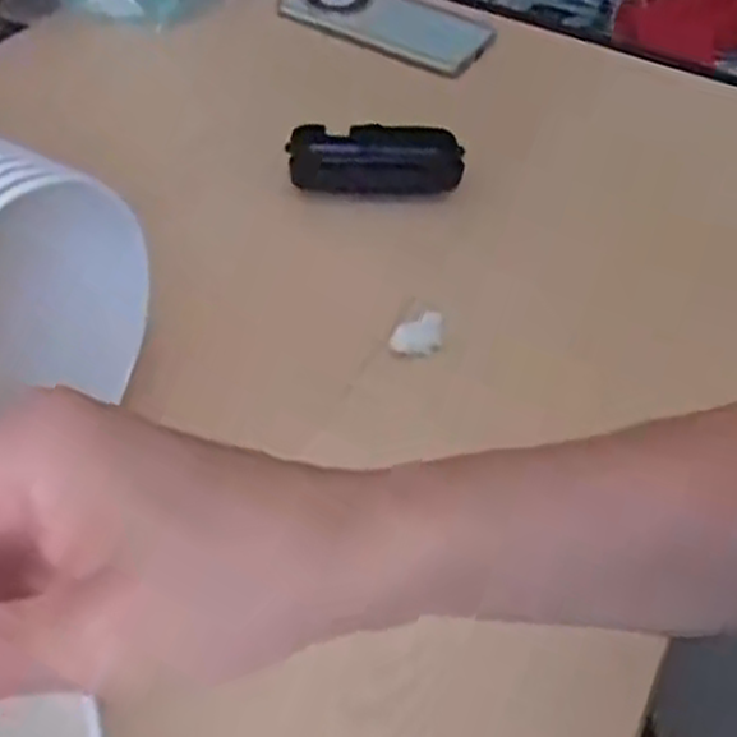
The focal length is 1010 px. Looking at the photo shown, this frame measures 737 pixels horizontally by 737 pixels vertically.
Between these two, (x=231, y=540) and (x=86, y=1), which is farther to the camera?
(x=86, y=1)

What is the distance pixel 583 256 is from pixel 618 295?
47 mm

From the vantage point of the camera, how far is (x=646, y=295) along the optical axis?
2.526ft

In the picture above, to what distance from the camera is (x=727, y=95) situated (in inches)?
30.40

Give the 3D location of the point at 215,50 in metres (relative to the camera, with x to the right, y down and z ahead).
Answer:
(-0.117, -0.242, 0.765)

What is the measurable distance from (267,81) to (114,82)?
0.119 meters

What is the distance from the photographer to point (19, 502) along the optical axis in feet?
0.752

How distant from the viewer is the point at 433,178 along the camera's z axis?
2.110ft

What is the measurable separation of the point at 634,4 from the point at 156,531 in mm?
1275

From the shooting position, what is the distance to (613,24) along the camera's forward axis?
1.338m

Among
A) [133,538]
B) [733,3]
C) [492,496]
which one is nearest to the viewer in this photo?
[133,538]

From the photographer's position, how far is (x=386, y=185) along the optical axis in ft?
2.116

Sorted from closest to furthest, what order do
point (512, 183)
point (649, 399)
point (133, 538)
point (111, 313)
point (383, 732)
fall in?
point (133, 538) < point (383, 732) < point (111, 313) < point (512, 183) < point (649, 399)

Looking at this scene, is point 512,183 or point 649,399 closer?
point 512,183

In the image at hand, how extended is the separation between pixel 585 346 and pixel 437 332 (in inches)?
11.23

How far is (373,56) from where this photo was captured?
2.523 ft

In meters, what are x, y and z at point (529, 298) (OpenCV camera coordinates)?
(0.126, -0.055, 0.786)

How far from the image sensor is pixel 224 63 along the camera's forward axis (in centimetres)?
76.3

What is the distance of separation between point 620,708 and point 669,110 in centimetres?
51.0

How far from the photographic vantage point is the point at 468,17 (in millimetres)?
810

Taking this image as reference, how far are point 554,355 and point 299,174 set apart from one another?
0.278 meters

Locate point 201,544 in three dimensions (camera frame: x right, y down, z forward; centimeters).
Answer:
(-3.7, 3.9, 22.7)

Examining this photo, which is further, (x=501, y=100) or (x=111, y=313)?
(x=501, y=100)
